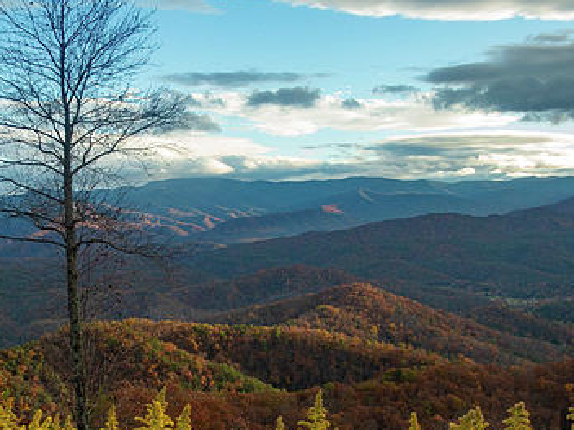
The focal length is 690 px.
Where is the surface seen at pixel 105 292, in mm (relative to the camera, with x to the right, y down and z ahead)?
(-3456, 1479, 12585)

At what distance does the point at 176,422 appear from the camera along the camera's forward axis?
4021mm

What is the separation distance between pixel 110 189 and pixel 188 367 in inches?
1182

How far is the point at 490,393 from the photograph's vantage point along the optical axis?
85.8 feet

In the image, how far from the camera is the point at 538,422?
22974mm

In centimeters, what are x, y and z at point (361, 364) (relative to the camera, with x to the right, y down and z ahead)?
(537, 1180, 5532)

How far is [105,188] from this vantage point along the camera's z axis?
1258 cm

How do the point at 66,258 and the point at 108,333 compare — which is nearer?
the point at 66,258

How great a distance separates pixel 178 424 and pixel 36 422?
1325 mm

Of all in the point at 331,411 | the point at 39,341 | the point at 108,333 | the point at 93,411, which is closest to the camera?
the point at 93,411

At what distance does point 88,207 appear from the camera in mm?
12004

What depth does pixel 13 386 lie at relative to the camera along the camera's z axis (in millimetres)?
16447

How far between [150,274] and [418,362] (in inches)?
1765

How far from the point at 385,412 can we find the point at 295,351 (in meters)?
34.6

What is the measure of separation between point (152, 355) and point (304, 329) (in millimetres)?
30904

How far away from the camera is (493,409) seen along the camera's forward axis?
2417cm

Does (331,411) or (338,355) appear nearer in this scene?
(331,411)

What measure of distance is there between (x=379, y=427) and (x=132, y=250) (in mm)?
12316

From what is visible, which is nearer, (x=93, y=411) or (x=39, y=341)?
(x=93, y=411)

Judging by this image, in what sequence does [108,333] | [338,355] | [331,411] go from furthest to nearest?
[338,355] → [108,333] → [331,411]

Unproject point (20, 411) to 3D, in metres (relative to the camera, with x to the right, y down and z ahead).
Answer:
(-5.27, 3.90, 12.79)

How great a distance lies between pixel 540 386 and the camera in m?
27.5

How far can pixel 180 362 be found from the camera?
135ft
